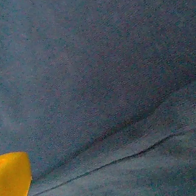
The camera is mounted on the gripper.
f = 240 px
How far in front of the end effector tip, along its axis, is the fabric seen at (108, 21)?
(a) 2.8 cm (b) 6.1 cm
(a)
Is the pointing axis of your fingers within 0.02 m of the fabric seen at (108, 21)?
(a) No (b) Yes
(a)
